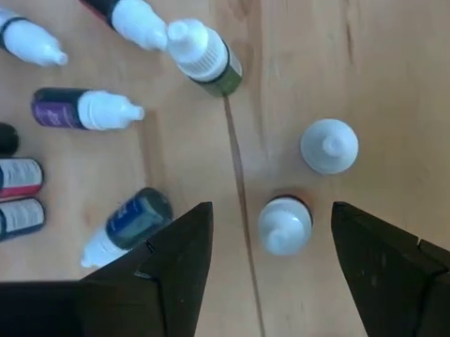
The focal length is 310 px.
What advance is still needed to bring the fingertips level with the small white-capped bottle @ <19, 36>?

Around 5.1 centimetres forward.

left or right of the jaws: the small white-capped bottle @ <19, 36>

Pretty sure it's left.

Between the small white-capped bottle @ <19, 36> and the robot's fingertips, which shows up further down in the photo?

The robot's fingertips are further down in the photo.

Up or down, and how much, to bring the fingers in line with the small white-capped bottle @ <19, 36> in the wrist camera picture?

You need 6.3 centimetres up.

